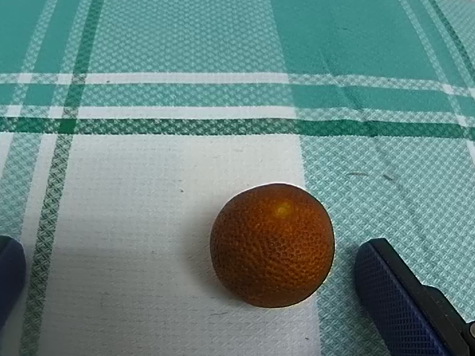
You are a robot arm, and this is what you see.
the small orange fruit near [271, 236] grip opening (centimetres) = 3.0
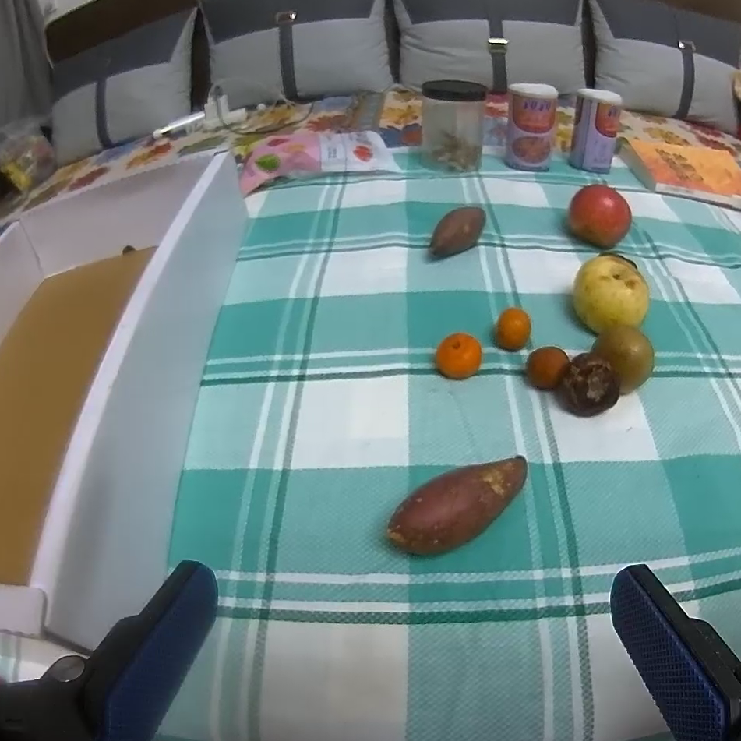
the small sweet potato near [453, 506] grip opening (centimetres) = 3.7
